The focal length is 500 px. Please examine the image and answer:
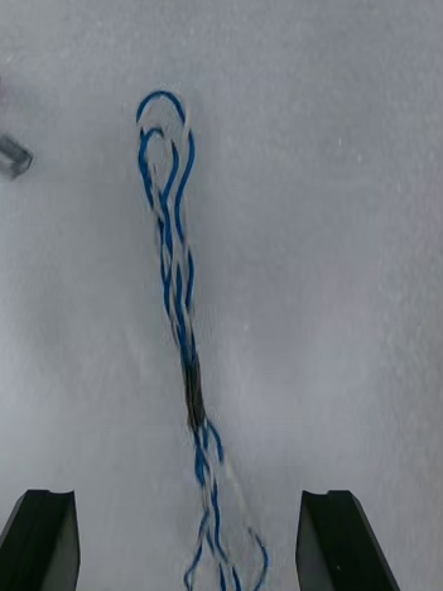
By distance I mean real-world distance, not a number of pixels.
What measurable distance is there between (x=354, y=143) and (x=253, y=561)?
117 mm

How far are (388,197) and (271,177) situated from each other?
26mm

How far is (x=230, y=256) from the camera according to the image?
0.378 ft

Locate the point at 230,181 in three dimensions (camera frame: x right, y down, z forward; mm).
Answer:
(2, -25, 109)

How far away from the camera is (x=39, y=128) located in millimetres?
104

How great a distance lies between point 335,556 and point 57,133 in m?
0.098

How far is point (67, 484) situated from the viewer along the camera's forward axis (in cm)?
13.9

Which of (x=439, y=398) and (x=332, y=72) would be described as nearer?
(x=332, y=72)

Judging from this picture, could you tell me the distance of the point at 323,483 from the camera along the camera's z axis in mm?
138

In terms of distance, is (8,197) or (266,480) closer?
(8,197)

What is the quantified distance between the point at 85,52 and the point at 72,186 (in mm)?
28

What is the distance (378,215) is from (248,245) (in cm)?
2.9

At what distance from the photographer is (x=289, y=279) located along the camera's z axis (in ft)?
0.386

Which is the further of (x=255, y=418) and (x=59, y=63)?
(x=255, y=418)

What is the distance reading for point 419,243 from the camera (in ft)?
0.375

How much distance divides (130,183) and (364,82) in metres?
0.053

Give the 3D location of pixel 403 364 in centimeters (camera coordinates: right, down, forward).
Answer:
(4.4, 1.7, 12.6)

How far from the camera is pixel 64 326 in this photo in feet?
0.399

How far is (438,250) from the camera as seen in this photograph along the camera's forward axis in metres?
0.115

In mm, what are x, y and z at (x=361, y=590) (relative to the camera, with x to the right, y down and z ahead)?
(22, 46, 82)

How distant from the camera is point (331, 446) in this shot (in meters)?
0.134
